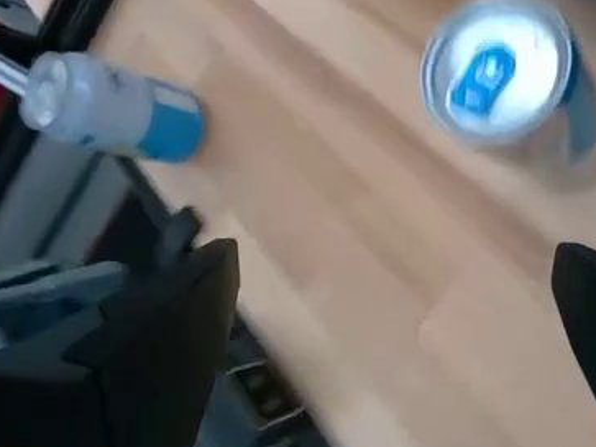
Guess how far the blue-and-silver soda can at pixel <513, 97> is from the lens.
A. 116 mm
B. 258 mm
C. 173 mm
C
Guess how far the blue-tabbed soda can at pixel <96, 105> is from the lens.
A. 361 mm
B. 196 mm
A
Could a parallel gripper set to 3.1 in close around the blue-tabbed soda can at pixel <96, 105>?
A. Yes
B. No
A
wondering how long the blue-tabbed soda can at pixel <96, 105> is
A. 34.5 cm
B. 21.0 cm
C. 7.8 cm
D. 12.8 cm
D
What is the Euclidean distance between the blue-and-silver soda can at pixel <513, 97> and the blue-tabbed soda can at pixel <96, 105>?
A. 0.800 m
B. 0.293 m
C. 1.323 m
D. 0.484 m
B
